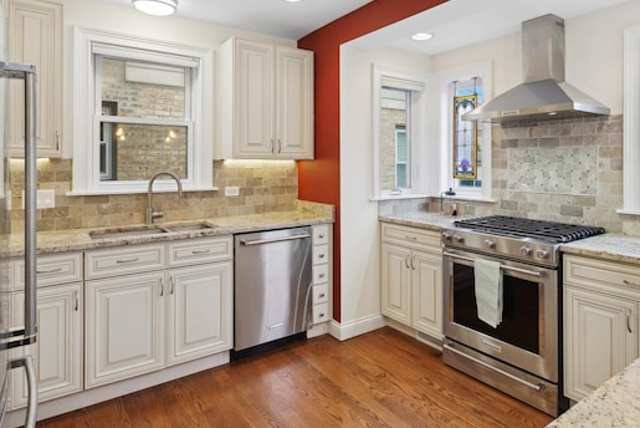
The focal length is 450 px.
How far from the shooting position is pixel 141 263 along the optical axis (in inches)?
111

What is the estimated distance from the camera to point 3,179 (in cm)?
103

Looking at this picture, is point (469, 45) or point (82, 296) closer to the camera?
point (82, 296)

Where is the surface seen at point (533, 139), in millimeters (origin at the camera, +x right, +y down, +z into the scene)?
(1641, -568, 3305)

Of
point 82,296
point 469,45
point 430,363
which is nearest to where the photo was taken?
point 82,296

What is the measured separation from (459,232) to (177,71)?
2.46 meters

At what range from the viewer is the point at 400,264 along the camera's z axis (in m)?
3.61

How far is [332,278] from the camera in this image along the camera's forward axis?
367 centimetres

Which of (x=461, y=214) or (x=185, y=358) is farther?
(x=461, y=214)

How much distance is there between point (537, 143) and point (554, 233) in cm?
94

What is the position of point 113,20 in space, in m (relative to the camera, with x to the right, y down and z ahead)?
(-1.43, -1.35, 3.17)

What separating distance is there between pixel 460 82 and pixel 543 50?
3.24ft

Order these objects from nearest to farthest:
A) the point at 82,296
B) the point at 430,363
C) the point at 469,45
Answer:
the point at 82,296 → the point at 430,363 → the point at 469,45

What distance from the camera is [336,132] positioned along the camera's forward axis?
3516 millimetres

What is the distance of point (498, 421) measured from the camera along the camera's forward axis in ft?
7.93

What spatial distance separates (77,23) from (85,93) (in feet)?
1.51

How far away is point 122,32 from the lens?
3177 mm

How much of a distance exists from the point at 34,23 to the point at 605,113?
3.57m

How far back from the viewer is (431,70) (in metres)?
4.10

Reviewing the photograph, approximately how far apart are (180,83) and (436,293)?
255cm

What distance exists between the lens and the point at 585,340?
2.34 m

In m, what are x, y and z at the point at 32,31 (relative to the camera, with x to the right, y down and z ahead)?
(-1.68, -1.07, 2.71)

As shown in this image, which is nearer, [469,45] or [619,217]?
[619,217]
